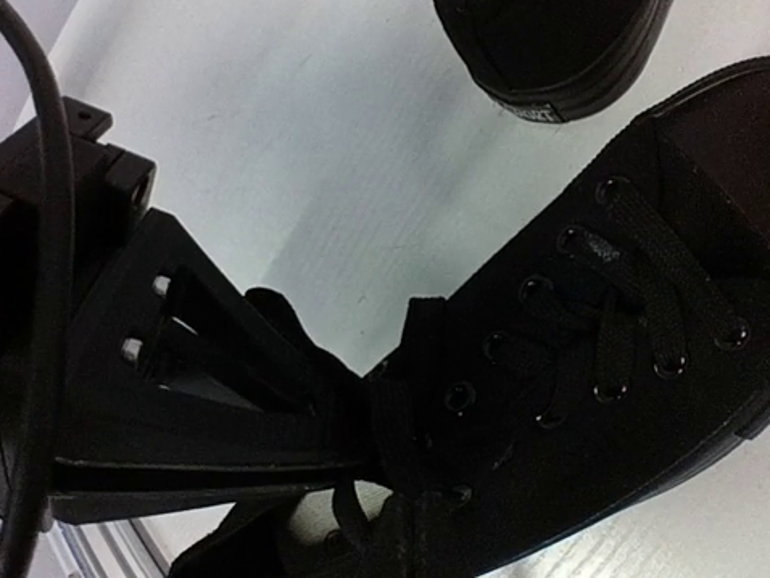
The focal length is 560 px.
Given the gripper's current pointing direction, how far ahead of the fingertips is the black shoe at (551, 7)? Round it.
10 centimeters

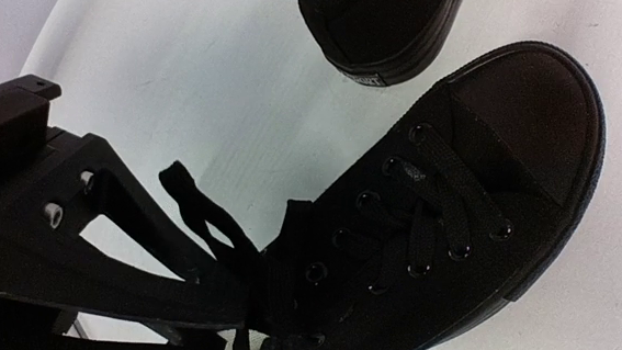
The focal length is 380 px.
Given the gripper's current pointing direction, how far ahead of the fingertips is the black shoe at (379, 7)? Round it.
10 centimeters

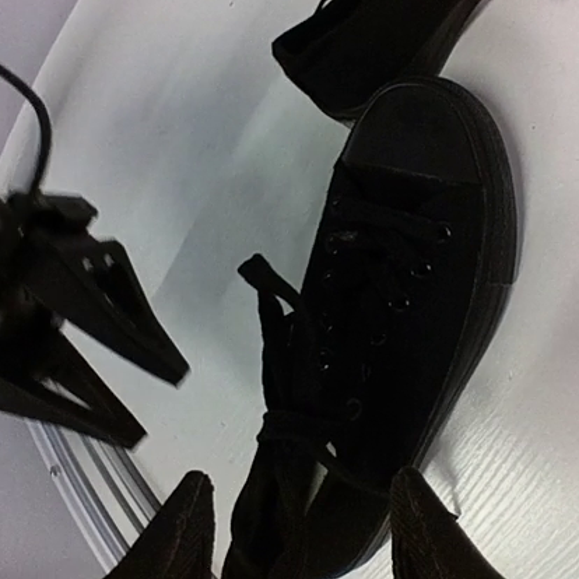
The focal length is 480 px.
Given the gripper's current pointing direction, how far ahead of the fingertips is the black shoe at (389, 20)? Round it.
16 centimeters

